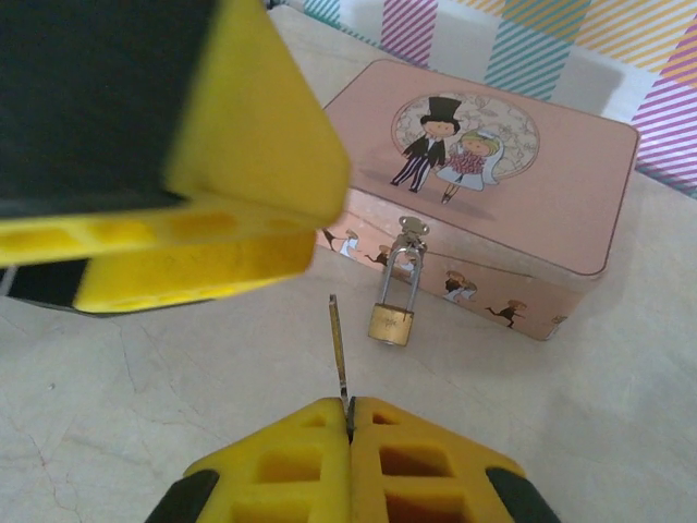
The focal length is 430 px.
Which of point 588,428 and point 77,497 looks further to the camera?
point 588,428

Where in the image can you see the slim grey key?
(337, 343)

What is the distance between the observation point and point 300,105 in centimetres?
6.8

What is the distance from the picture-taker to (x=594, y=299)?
0.348 meters

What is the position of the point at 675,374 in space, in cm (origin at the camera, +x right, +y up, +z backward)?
(24.2, -8.1, -30.8)

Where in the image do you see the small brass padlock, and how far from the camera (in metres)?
(390, 323), 0.315 metres

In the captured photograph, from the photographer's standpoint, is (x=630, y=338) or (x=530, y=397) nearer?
(x=530, y=397)

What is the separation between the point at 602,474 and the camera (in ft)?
0.885

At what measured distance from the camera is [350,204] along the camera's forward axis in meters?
0.320

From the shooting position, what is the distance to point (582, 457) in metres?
0.276

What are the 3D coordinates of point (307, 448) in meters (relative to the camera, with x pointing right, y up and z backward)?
(-0.006, -0.031, -0.071)

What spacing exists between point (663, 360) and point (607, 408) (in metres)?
0.065

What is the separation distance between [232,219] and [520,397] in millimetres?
294

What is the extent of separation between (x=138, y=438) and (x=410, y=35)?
1.865 ft

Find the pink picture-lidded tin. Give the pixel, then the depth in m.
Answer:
[511, 162], 0.321 m

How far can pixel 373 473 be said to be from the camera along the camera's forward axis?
2.44 inches

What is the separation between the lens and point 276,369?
12.41 inches

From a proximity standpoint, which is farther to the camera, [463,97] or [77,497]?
[463,97]

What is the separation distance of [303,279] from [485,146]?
0.181 meters

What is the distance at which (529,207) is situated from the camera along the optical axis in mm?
293
